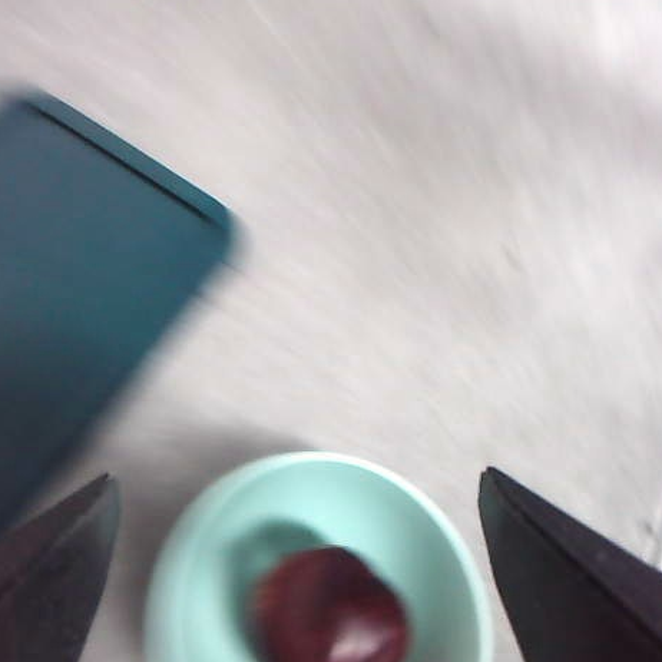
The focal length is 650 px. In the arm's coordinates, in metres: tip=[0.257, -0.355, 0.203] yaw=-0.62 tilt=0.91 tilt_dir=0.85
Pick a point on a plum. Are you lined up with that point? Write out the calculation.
Plum: pixel (333, 613)
Where the gripper would land, going straight down: (257, 610)
Error right in the picture ≈ 0.026 m
Error up in the picture ≈ -0.004 m
Picture right, in the arm's axes = (cos(yaw), sin(yaw)) = (cos(-0.62), sin(-0.62)) = (0.814, -0.581)
Picture up, in the arm's axes = (-sin(yaw), cos(yaw)) = (0.581, 0.814)
Move = error right × picture right + error up × picture up = 0.026 × (0.814, -0.581) + (-0.004) × (0.581, 0.814) = (0.019, -0.018) m
New position = tip + move = (0.257, -0.355) + (0.019, -0.018) = (0.276, -0.373) m
Distance to move = √(0.019² + (-0.018)²) = 0.026 m
Lined up (within 0.02 m)? 0.026 ≥ 0.02, so no
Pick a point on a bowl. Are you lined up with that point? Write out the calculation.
Bowl: pixel (207, 563)
Where the gripper would land, going straight down: (257, 610)
Error right in the picture ≈ -0.021 m
Error up in the picture ≈ 0.023 m
Picture right, in the arm's axes = (cos(yaw), sin(yaw)) = (cos(-0.62), sin(-0.62)) = (0.814, -0.581)
Picture up, in the arm's axes = (-sin(yaw), cos(yaw)) = (0.581, 0.814)
Move = error right × picture right + error up × picture up = -0.021 × (0.814, -0.581) + 0.023 × (0.581, 0.814) = (-0.004, 0.031) m
New position = tip + move = (0.257, -0.355) + (-0.004, 0.031) = (0.253, -0.324) m
Distance to move = √((-0.004)² + 0.031²) = 0.031 m
Lined up (within 0.02 m)? 0.031 ≥ 0.02, so no
